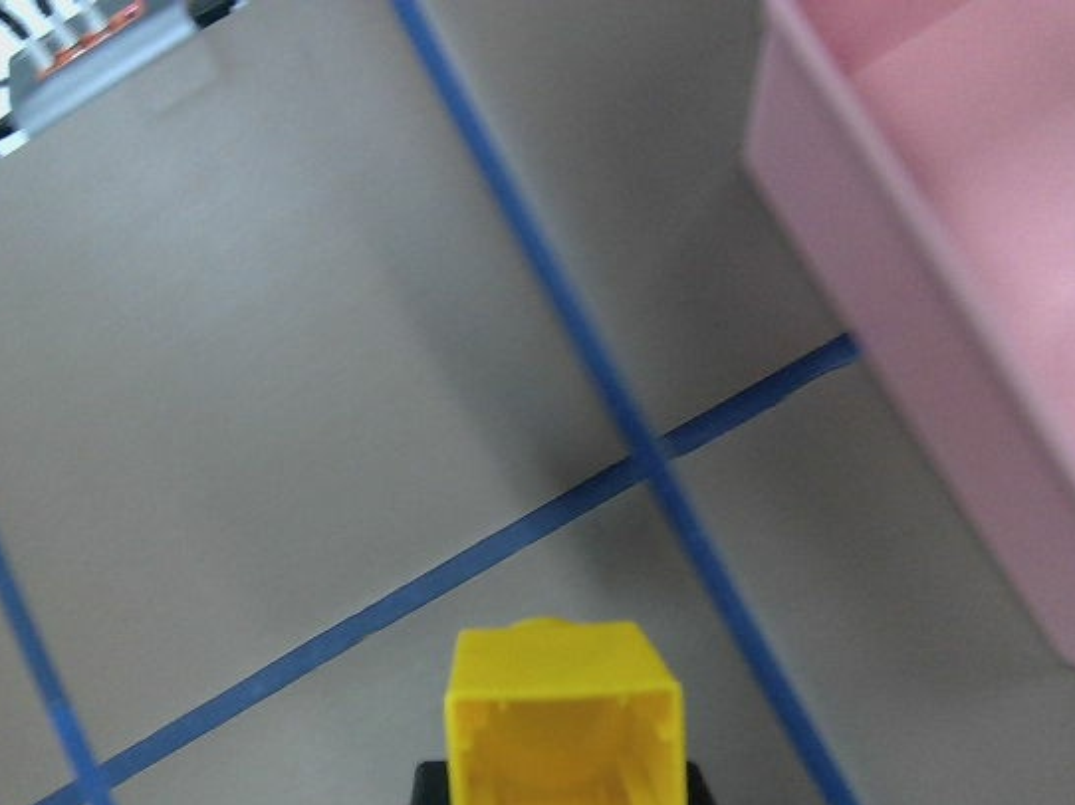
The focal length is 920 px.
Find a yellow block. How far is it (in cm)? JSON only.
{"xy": [562, 712], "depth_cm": 13.4}
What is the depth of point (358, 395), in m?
0.35
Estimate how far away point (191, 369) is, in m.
0.36
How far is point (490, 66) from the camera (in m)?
0.35
